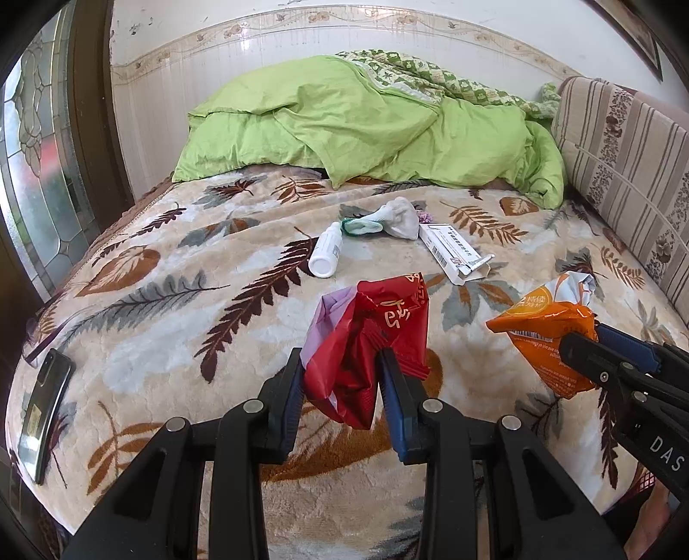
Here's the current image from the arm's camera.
Query: depth of pixel (439,228)
A: 14 in B: 30 in C: 6 in
Result: A
Query: I'd like the distance from the camera to the orange bag at pixel (542,331).
A: 2 in B: 20 in C: 5 in D: 10 in
Result: C
Query: What is the Euclidean distance between the green duvet at pixel (366,129) and the orange bag at pixel (542,331)?
A: 37 in B: 20 in
Result: B
